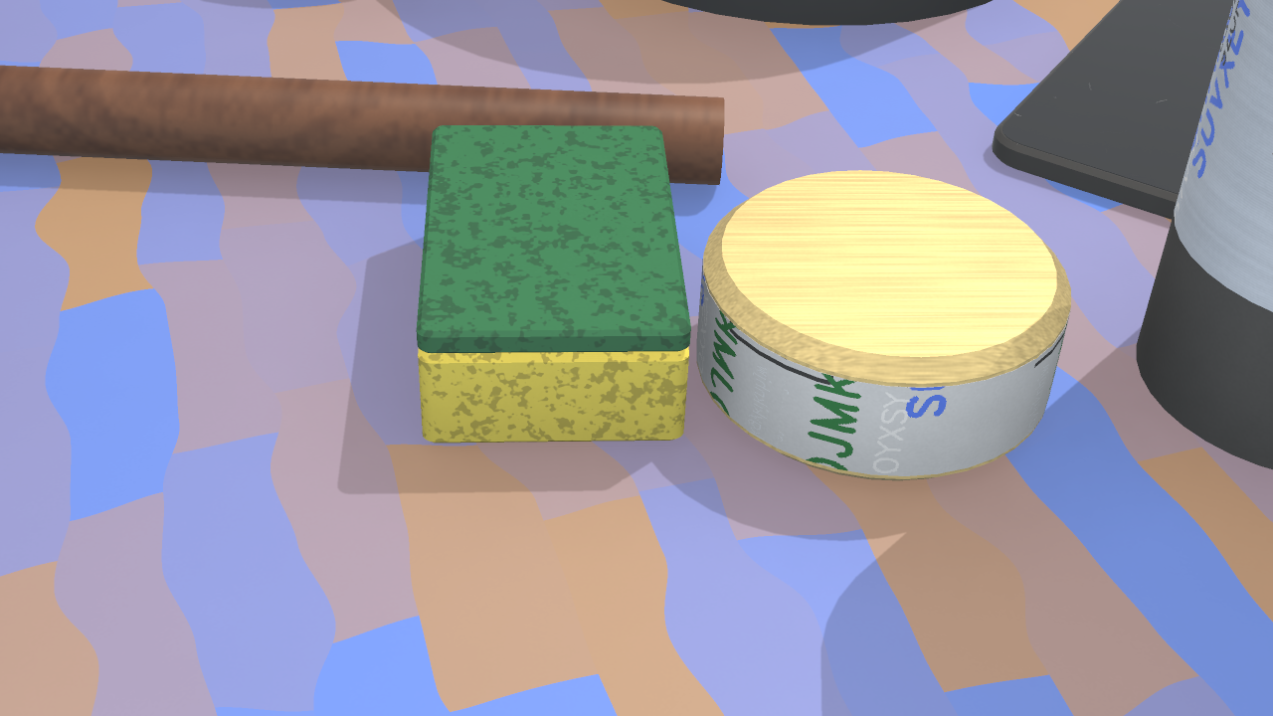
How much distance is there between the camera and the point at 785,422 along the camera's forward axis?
1.159 feet

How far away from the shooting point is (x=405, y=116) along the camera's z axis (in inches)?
17.29

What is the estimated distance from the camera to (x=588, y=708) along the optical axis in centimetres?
30.4

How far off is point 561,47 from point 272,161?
0.387ft

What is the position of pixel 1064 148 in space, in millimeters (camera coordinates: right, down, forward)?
(125, -61, 466)

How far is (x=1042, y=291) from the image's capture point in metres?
0.359

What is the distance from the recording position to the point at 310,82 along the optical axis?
1.460 feet

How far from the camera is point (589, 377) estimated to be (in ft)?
1.155

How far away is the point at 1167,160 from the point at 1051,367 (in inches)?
5.23

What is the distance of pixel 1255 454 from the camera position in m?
0.367

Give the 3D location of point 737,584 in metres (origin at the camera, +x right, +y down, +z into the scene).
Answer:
(0.021, 0.047, 0.331)

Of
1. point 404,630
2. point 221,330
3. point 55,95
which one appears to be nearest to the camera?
point 404,630

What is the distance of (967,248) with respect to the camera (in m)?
0.372

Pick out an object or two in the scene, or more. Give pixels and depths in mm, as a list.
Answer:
- sponge [551, 287]: 358 mm

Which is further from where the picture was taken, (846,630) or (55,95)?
(55,95)

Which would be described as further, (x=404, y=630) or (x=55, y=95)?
(x=55, y=95)

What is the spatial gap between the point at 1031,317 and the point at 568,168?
12.1 cm
